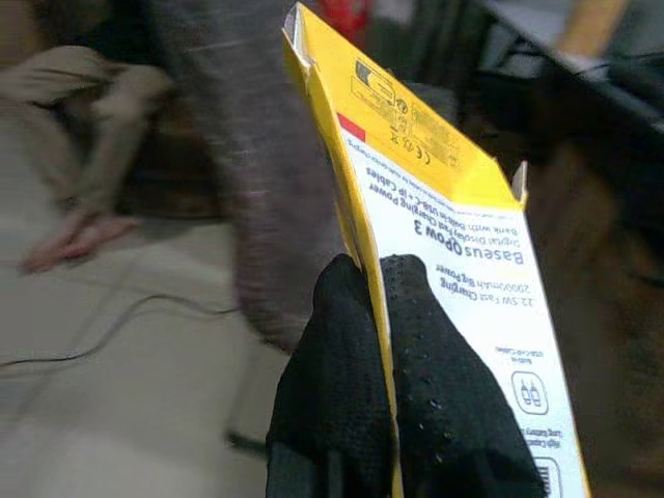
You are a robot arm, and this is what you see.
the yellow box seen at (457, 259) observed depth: 12.7 centimetres
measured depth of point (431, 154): 14.0 centimetres
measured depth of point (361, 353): 6.5 centimetres
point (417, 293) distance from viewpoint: 7.5 centimetres
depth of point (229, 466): 83.5 centimetres
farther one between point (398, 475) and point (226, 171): Point (226, 171)
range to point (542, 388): 11.5 centimetres
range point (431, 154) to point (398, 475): 10.5 centimetres
